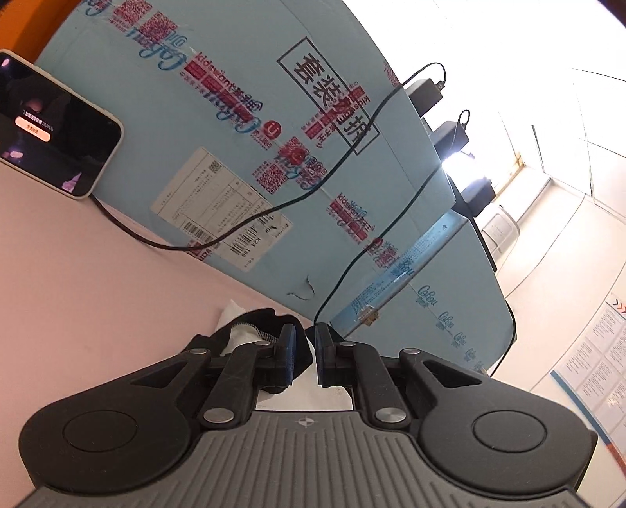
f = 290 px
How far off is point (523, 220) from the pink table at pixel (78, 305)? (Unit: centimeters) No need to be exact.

292

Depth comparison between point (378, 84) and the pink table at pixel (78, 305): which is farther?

point (378, 84)

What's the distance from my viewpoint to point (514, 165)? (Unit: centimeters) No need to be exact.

234

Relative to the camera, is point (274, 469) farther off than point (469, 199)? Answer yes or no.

No

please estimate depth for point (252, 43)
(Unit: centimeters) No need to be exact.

19

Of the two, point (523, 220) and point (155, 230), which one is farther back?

point (523, 220)

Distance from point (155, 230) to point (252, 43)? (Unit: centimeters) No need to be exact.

19

